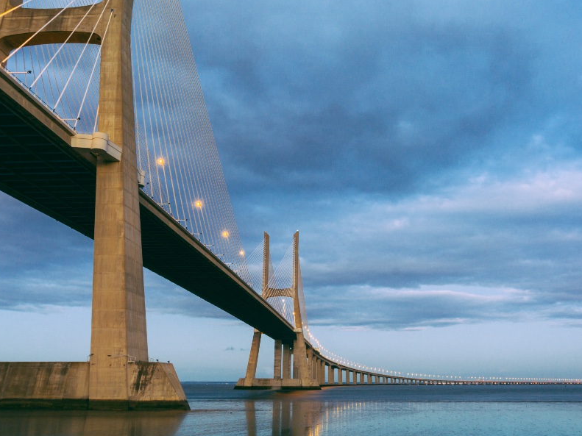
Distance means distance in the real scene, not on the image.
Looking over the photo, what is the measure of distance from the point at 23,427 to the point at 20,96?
50.7ft

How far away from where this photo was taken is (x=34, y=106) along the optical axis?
28.6 meters

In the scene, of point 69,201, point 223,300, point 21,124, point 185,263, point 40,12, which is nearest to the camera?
point 21,124

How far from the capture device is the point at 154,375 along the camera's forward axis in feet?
105

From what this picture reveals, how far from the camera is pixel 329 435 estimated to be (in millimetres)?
26039

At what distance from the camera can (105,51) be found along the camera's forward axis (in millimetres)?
34319

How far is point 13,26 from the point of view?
37054 mm

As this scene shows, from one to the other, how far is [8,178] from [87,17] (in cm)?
1201

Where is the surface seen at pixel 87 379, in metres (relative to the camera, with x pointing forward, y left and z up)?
(31.42, 11.31, -8.99)

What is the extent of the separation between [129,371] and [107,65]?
1846cm

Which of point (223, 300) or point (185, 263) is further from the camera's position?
point (223, 300)

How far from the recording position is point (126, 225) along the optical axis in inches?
1291

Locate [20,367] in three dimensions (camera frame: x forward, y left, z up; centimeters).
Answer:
(3298, 1577, -873)

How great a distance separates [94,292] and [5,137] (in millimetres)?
10085

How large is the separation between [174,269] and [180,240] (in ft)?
43.2

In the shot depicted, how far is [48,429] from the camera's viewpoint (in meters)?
23.3

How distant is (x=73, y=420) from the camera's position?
2669cm

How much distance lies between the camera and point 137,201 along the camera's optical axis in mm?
34898

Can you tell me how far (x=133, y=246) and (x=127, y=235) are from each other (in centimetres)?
109

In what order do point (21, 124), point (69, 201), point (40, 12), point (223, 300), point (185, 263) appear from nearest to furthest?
1. point (21, 124)
2. point (40, 12)
3. point (69, 201)
4. point (185, 263)
5. point (223, 300)

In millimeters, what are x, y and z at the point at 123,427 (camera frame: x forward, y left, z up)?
(23956, 7118, -8932)

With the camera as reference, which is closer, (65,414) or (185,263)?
(65,414)

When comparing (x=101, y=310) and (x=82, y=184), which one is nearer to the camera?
(x=101, y=310)
